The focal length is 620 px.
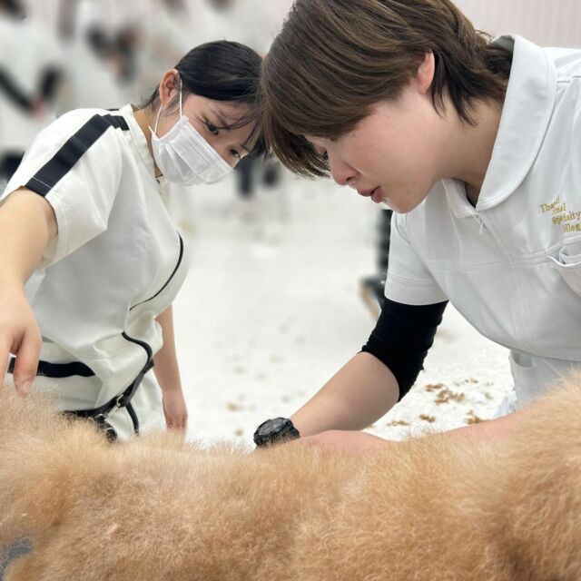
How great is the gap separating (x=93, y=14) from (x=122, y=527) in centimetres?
249

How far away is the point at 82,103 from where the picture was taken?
1.81m

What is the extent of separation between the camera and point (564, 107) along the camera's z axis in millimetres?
653

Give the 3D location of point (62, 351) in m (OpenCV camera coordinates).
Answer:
(-0.34, 0.09, 0.92)

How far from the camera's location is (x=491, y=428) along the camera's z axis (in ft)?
1.71

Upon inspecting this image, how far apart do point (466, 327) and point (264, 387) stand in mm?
1045

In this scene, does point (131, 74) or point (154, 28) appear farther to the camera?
point (154, 28)

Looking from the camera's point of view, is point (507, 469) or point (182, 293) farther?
point (182, 293)

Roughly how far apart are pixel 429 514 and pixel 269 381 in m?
1.81

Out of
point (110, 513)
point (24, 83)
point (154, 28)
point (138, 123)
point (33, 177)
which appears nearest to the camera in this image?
point (110, 513)

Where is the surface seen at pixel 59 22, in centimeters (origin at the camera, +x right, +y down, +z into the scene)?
(-85, -99, 229)

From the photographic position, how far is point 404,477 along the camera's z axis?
1.31 ft

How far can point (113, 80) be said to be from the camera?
6.82ft

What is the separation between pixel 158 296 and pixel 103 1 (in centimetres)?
202

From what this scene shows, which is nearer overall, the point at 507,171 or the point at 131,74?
the point at 507,171

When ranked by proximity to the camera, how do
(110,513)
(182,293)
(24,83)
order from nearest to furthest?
(110,513)
(24,83)
(182,293)

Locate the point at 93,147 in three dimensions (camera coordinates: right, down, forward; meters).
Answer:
(-0.26, -0.19, 0.81)

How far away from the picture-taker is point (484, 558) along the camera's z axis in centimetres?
35

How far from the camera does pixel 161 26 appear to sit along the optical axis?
2537mm

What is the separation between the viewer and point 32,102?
1911mm

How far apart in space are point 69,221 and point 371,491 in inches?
20.0

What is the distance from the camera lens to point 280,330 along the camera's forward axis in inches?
102

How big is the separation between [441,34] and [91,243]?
55 cm
